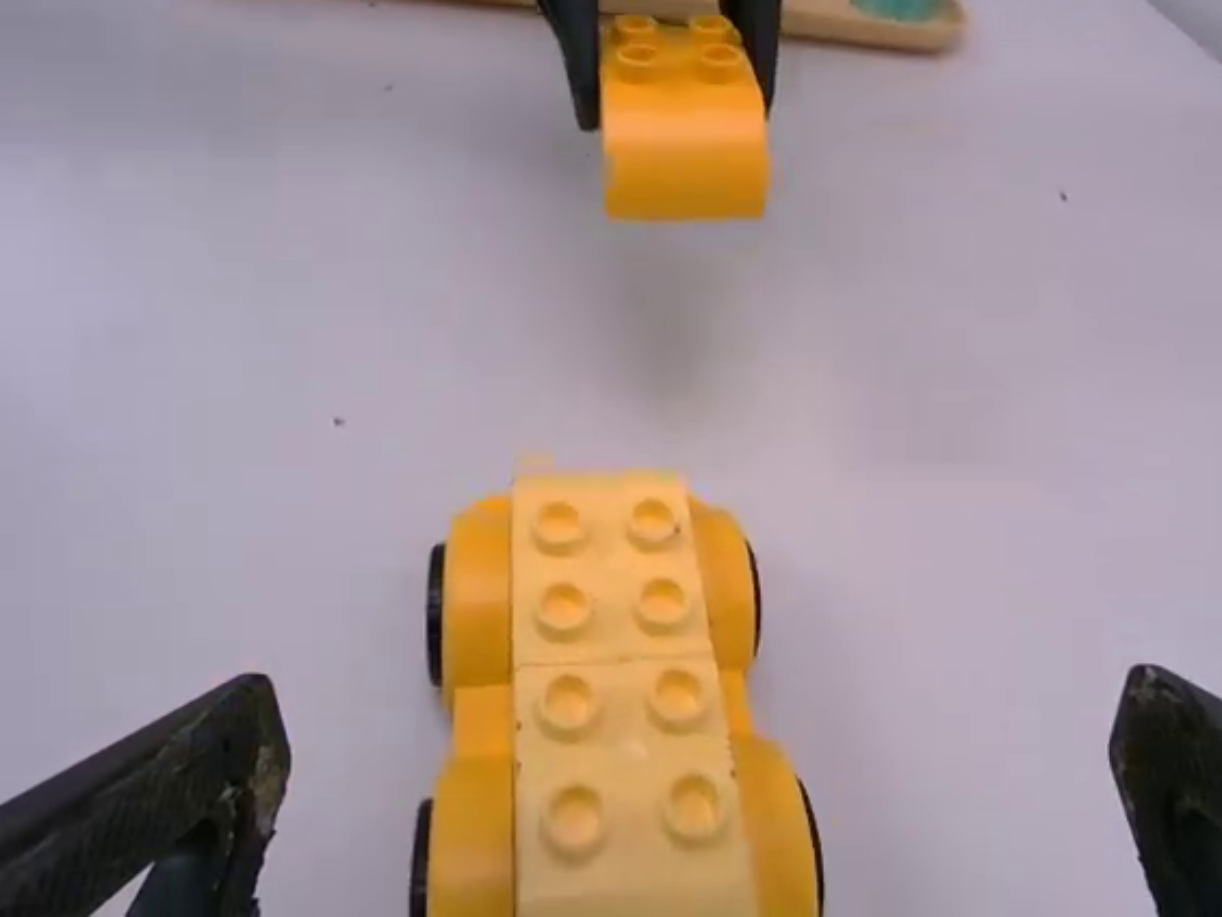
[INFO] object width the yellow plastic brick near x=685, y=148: 31 millimetres
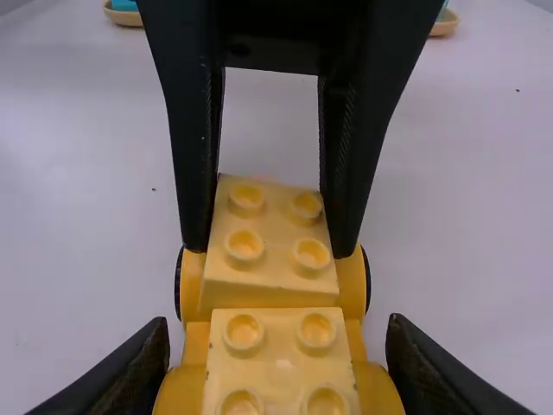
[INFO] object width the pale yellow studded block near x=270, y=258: 32 millimetres
